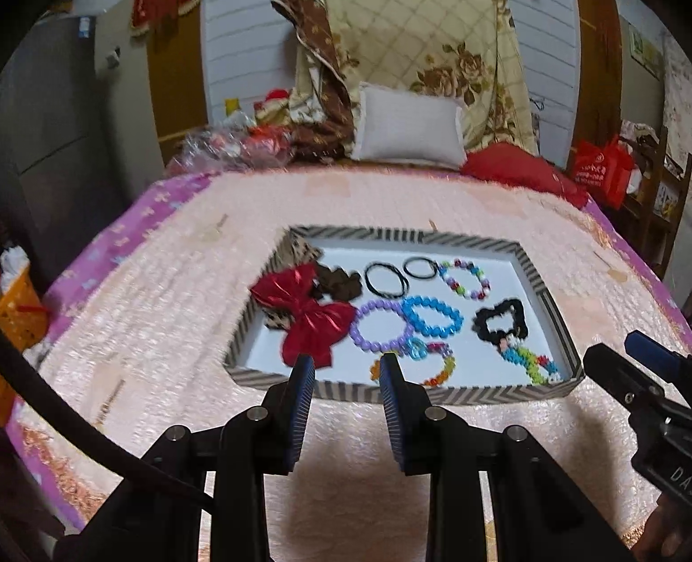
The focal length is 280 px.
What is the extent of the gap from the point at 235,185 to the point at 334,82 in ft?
1.854

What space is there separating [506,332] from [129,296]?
20.00 inches

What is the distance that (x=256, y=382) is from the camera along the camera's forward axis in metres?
0.211

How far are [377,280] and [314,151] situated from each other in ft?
2.322

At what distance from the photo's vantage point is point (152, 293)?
12.89 inches

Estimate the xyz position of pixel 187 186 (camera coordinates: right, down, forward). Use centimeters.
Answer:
(-45.1, -27.3, 65.5)

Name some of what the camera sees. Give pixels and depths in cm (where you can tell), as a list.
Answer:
- red bow [312, 322]: 25.7 cm
- orange basket [17, 304]
- white pillow [408, 125]: 85.3 cm
- black scrunchie [482, 324]: 26.2 cm
- blue bead bracelet [430, 301]

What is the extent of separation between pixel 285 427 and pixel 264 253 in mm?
343

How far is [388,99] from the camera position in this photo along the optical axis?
2.880 feet

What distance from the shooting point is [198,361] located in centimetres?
24.4

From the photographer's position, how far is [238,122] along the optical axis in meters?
0.859

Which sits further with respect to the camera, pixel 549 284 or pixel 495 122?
pixel 495 122

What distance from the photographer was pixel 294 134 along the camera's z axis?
874 millimetres

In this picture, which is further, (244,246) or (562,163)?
(562,163)

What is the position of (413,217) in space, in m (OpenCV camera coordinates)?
(0.119, -0.113, 0.469)

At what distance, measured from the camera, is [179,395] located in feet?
0.697

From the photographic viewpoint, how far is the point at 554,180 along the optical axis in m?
0.566

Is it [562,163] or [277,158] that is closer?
[277,158]
